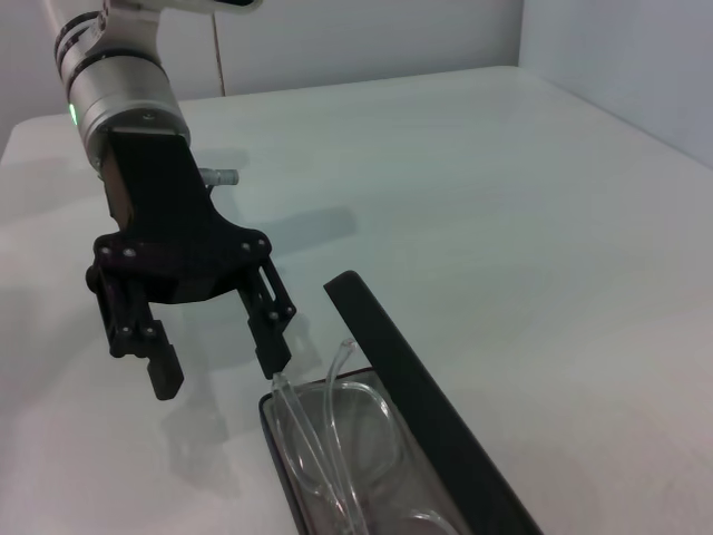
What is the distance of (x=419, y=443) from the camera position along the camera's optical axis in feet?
1.10

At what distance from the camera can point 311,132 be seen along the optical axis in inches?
26.48

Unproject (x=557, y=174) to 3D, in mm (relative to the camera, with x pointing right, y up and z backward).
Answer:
(165, 81, -578)

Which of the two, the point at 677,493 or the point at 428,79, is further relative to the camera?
the point at 428,79

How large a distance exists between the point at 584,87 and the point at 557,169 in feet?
0.58

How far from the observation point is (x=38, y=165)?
0.61 meters

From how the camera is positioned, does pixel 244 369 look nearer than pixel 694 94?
Yes

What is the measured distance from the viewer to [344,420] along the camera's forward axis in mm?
349

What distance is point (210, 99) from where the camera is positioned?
0.76 metres

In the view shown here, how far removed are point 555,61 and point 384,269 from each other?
0.42 metres

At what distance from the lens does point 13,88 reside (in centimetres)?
73.3

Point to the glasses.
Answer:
[335, 447]

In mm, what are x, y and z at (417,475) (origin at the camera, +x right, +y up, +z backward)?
(25, -98, -321)

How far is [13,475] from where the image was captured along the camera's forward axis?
12.69 inches

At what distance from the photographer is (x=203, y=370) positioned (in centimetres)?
38.0

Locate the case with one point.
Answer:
[423, 402]

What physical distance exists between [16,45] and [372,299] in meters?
0.53

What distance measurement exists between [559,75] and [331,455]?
0.57m

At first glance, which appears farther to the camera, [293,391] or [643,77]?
[643,77]
